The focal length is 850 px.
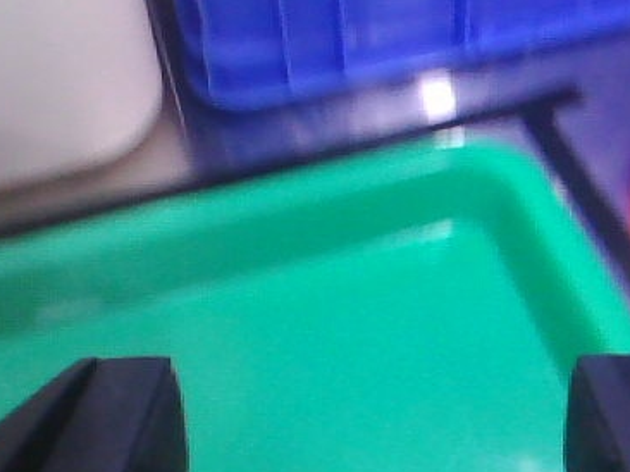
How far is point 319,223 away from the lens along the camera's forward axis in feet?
1.15

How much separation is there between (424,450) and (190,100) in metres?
0.22

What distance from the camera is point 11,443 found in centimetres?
9.3

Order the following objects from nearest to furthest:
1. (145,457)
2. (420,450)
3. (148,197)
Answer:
(145,457) → (420,450) → (148,197)

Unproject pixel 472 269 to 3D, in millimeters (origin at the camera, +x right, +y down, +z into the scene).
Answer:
(64, 14, 346)

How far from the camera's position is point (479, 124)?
0.41 meters

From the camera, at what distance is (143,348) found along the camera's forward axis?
1.112ft

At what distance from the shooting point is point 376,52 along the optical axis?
42.6cm

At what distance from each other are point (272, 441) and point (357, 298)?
0.07m

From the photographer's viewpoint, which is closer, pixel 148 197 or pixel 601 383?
pixel 601 383

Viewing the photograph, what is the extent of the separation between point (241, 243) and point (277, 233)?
15 millimetres

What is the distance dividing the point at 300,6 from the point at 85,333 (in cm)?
17.5

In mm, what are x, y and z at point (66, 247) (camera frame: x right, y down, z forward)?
(-96, 4, 338)

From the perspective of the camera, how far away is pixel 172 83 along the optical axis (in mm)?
441

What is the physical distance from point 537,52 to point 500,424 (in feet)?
0.72

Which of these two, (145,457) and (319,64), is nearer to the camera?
(145,457)

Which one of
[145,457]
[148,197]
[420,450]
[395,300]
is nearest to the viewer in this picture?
[145,457]

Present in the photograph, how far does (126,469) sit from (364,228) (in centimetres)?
26.4

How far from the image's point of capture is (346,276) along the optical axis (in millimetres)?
350

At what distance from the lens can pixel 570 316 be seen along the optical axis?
30.4 centimetres

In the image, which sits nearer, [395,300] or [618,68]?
[395,300]

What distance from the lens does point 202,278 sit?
352mm

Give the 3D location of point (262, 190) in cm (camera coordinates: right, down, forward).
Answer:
(-2.1, -1.9, 34.8)
